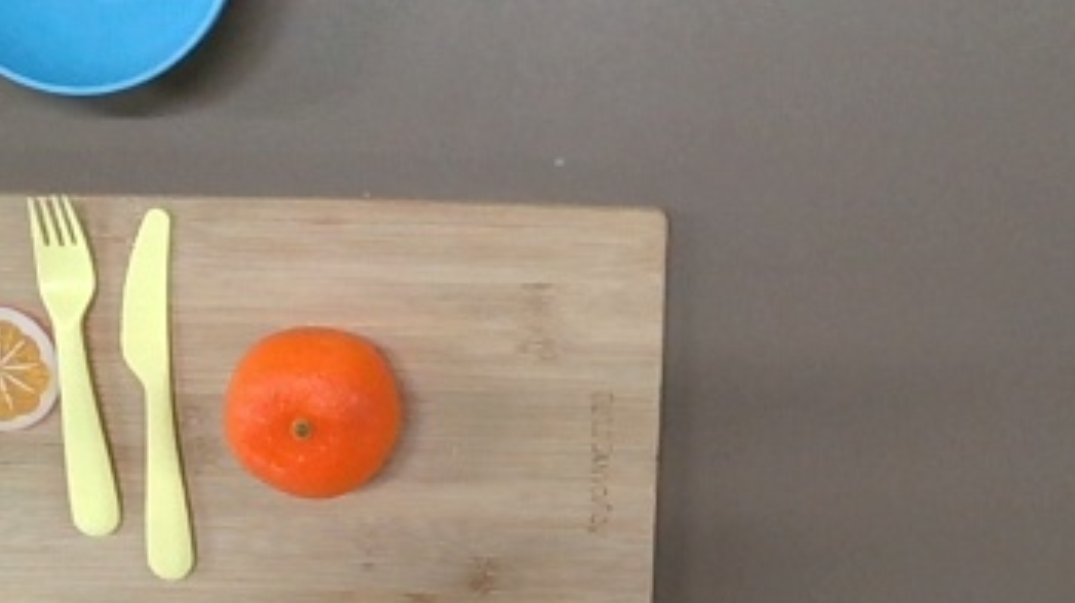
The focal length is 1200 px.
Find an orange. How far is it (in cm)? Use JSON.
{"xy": [312, 392], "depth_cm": 49.8}
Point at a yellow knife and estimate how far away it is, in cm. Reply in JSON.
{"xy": [149, 296], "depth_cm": 54.3}
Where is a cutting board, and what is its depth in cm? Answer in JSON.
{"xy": [485, 573], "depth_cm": 57.0}
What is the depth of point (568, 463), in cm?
55.9
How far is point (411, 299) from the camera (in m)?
0.55
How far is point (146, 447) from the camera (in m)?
0.56
